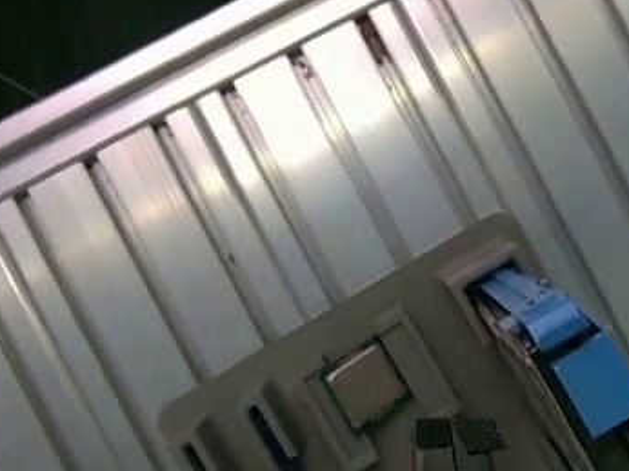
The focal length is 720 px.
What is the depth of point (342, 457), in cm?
35.7
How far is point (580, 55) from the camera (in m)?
0.387
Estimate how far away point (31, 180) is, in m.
0.373
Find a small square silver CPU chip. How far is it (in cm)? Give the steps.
Position in the image: (366, 384)
Endpoints: (349, 355), (383, 415)
Size in pixels = sqrt((383 - 349)^2 + (415 - 355)^2) = 69 px
True size ≈ 3.4 cm
Distance from the camera = focal length * true size / size in pixels = 720 * 3.4 / 69 = 35.5 cm
